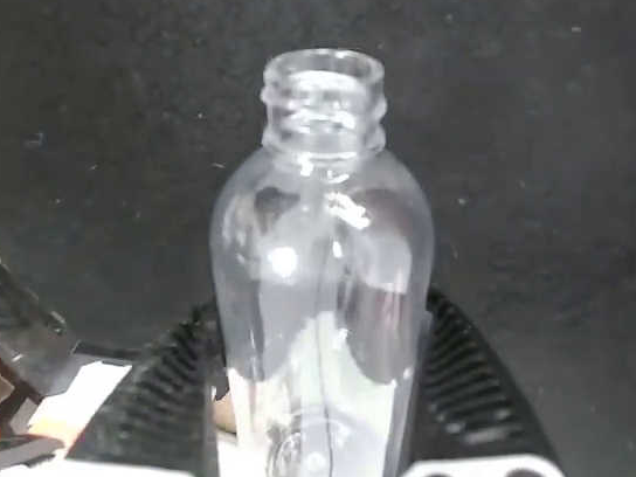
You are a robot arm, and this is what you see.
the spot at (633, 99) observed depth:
0.127 meters
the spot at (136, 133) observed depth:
0.154 meters
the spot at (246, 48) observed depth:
0.135 meters
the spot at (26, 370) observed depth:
0.230 meters
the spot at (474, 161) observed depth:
0.142 meters
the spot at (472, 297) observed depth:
0.169 meters
